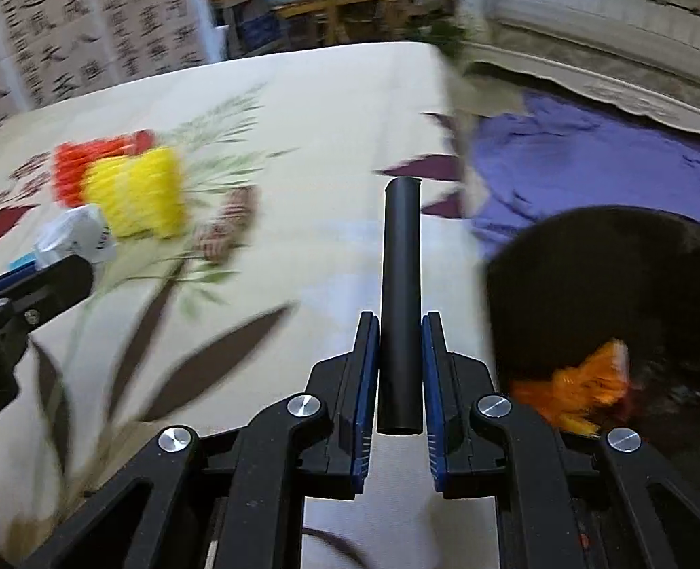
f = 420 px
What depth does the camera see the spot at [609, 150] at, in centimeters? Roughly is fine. 120 centimeters.
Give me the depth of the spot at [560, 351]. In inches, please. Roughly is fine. 14 inches.
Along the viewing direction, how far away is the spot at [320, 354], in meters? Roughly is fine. 0.18 meters.
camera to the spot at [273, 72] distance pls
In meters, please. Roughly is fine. 0.40 meters.
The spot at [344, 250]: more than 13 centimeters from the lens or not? Yes.
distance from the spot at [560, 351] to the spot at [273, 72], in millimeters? 406 millimeters.
